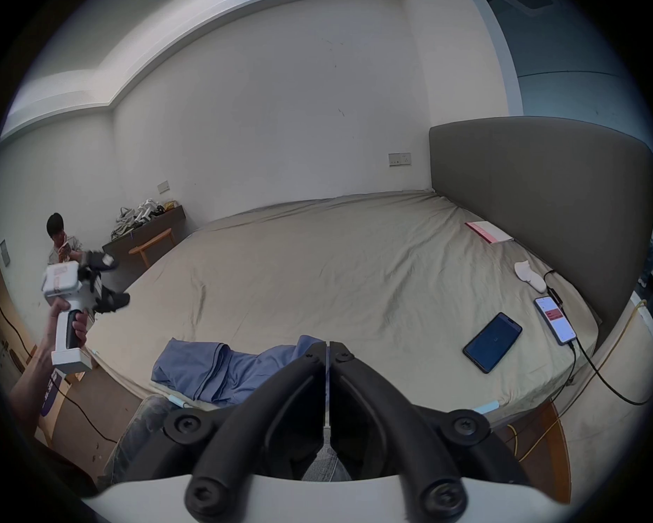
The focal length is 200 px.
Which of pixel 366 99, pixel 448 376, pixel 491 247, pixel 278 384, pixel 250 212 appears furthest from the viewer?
pixel 250 212

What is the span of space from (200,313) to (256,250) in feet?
1.314

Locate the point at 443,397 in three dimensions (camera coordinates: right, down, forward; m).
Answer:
(0.196, 0.228, 0.245)

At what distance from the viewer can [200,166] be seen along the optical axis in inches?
54.11

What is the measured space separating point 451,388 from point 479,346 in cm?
11.2

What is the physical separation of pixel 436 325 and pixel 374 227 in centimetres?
57.7

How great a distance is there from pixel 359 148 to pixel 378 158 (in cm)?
15.9

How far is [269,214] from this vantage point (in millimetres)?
1322

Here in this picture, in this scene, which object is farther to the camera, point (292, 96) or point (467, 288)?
point (292, 96)

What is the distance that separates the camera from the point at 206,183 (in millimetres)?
1456

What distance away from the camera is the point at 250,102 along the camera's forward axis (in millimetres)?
1120

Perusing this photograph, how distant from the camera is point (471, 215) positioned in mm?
834

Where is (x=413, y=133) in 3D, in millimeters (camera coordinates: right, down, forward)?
(644, -949, 1187)

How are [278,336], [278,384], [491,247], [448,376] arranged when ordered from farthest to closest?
[491,247] > [278,336] > [448,376] > [278,384]

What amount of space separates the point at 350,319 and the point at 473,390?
0.985 feet

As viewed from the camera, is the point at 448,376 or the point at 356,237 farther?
the point at 356,237

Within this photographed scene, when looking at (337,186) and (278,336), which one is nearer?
(278,336)

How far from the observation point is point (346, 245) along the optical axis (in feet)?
2.494

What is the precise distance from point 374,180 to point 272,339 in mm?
1356

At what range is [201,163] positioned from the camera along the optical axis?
136.4 centimetres

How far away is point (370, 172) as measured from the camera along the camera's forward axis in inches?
54.21

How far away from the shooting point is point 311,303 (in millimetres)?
508

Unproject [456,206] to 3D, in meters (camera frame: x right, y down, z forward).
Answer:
(0.766, -0.323, 0.979)
